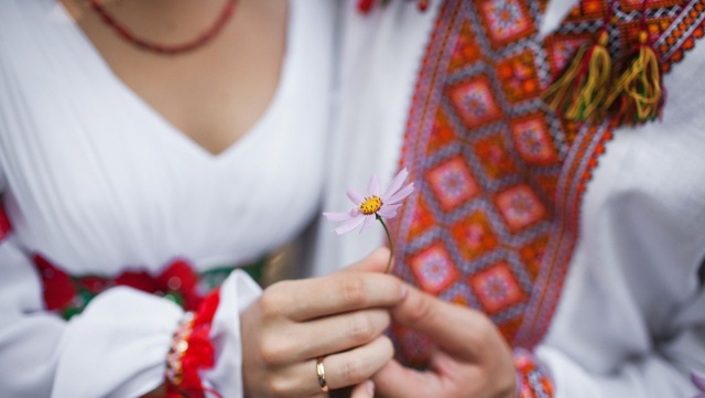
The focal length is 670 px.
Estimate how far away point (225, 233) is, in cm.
59.5
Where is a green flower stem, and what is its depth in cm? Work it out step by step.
Position in the image: (390, 244)
Endpoints: (378, 214), (391, 269)
Apparent size = sqrt((391 - 378)^2 + (269 - 214)^2) = 57 px
Actual size: about 3.5 cm
Distance = focal length * actual size / apparent size = 670 * 3.5 / 57 = 41.1 cm
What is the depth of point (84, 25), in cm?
51.7
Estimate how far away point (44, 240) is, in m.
0.525
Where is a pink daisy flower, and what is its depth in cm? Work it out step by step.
Position in the image: (373, 206)
Endpoints: (335, 232), (412, 183)
Apparent size = sqrt((412 - 335)^2 + (232 - 183)^2) = 91 px
Actual size: about 5.0 cm
Distance = focal length * actual size / apparent size = 670 * 5.0 / 91 = 36.8 cm
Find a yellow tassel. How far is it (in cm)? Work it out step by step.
Position in the image: (638, 88)
Endpoints: (629, 124), (646, 32)
Apparent size = sqrt((646 - 629)^2 + (124 - 32)^2) = 94 px
Actual size: about 6.3 cm
Distance = focal length * actual size / apparent size = 670 * 6.3 / 94 = 44.9 cm
